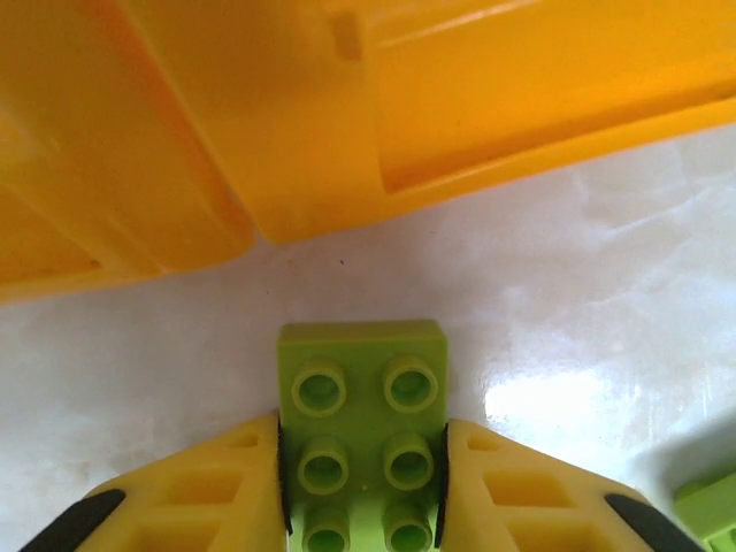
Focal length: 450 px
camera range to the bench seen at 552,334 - 9.4 cm
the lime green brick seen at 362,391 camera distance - 8.4 cm
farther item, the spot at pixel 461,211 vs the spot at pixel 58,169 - the spot at pixel 461,211
